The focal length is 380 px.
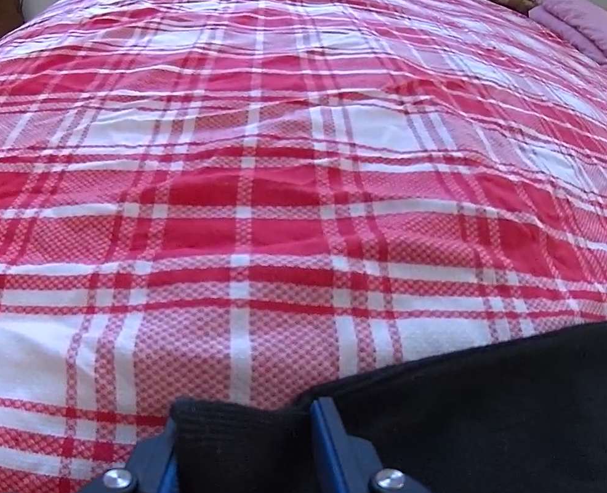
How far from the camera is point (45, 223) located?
5.81 inches

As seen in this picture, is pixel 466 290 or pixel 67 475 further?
pixel 466 290

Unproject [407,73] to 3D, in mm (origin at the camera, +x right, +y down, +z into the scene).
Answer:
(94, -155, 301)

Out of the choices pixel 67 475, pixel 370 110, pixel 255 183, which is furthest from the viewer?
pixel 370 110

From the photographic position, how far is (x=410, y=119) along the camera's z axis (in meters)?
0.241

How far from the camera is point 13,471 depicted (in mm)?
76

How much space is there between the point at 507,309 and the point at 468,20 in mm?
683

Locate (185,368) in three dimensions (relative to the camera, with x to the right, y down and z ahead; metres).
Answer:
(-0.038, 0.039, 0.112)

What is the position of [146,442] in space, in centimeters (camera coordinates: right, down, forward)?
(-4.0, 5.0, 8.2)

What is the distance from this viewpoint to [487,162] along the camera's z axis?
0.737 feet

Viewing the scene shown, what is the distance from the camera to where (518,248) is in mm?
176

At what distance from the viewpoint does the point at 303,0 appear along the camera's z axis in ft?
1.506

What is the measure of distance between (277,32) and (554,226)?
299 mm

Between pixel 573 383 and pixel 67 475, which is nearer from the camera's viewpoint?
pixel 67 475

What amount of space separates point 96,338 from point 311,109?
7.32 inches

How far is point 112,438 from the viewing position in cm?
9.3

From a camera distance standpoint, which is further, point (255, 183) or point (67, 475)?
point (255, 183)

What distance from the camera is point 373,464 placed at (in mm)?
77

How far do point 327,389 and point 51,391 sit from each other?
92mm

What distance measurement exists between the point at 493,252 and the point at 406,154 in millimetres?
76

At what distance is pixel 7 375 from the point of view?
96mm

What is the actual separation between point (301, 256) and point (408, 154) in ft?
0.352

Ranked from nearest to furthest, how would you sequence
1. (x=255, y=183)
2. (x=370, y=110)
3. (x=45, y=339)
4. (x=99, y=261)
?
(x=45, y=339) < (x=99, y=261) < (x=255, y=183) < (x=370, y=110)
